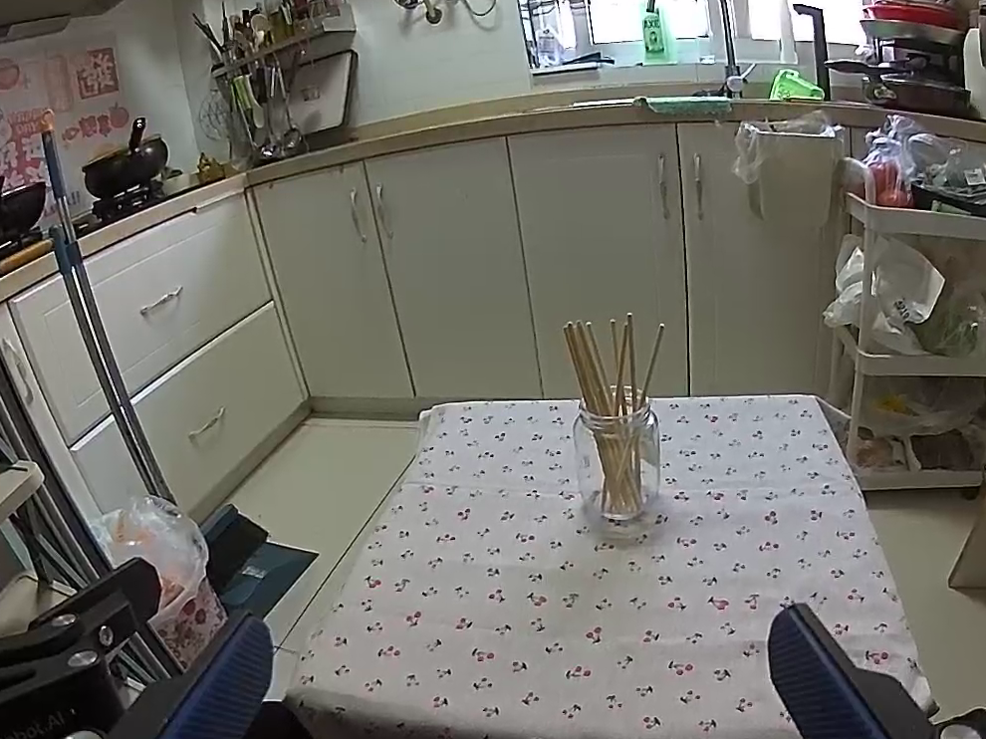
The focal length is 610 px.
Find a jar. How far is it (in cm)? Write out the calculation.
Location: (618, 450)
Endpoints: (577, 467), (659, 463)
Span in the image = sqrt((659 - 577)^2 + (467 - 463)^2) = 82 px
Real span ≈ 8.2 cm
Distance from the camera = focal length * real span / span in the image = 610 * 8.2 / 82 = 61.0 cm
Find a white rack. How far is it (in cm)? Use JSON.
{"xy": [878, 221], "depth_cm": 87.4}
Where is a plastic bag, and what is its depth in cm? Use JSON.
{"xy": [154, 532], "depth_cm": 83.4}
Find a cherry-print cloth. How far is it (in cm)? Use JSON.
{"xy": [503, 648], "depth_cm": 48.5}
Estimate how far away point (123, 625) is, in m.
0.14
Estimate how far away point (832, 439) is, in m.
0.66
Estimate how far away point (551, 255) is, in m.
1.37
